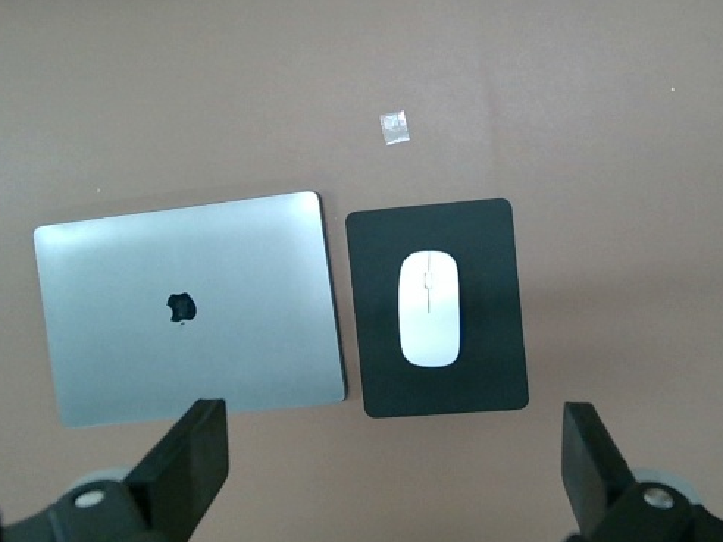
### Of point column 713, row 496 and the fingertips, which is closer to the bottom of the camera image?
point column 713, row 496

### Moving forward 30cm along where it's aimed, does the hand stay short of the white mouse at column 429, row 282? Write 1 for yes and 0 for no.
1

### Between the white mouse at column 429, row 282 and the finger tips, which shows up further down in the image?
the finger tips

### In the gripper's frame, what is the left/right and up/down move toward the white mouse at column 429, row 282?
right 0.7cm and down 4.8cm

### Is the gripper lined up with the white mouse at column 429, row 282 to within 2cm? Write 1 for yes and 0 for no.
0

